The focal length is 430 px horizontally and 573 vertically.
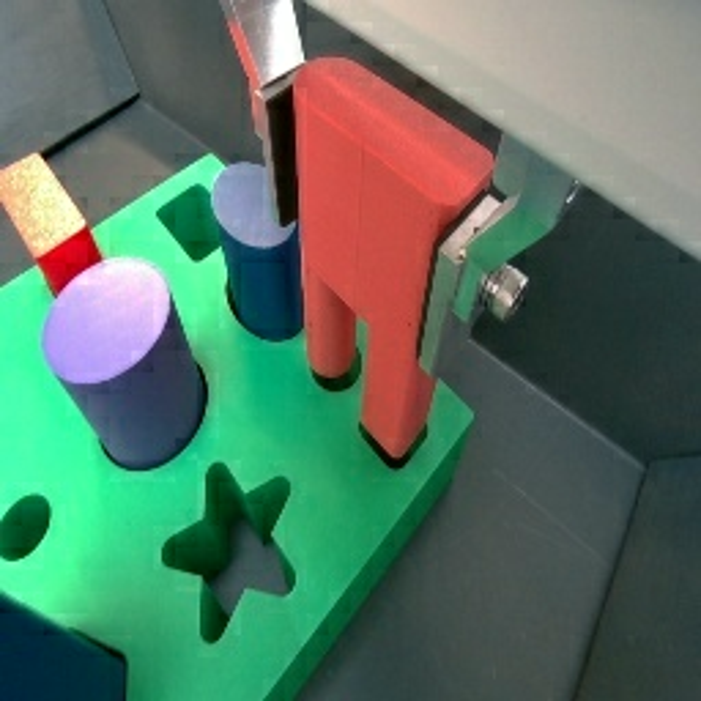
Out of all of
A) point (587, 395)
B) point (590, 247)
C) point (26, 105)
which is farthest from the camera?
point (26, 105)

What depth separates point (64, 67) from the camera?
0.397 metres

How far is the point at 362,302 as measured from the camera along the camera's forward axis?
14.5cm

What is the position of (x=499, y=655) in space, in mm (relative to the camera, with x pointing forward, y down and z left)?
(201, 109, -75)

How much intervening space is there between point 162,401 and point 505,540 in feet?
0.587

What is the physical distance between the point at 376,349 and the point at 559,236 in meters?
0.142

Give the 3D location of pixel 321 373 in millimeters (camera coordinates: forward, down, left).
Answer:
(200, 8, 10)

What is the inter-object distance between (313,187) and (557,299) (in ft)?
0.563

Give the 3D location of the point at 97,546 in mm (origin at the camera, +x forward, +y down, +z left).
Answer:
(177, 61, 102)

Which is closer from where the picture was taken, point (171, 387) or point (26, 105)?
point (171, 387)

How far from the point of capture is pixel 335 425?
20.2 cm

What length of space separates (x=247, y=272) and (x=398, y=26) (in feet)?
0.428

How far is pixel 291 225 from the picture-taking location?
19.2cm

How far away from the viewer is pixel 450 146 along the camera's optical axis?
0.111 metres

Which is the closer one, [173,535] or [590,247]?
[173,535]

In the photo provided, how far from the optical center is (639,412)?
236 millimetres

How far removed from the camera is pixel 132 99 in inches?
16.89

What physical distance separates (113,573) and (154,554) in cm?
1.6

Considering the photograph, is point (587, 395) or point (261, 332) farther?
point (587, 395)

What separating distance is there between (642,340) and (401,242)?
178mm

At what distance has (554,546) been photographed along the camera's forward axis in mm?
224

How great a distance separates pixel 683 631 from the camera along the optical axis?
0.586ft

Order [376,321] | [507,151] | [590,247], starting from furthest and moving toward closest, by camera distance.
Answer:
[590,247], [376,321], [507,151]
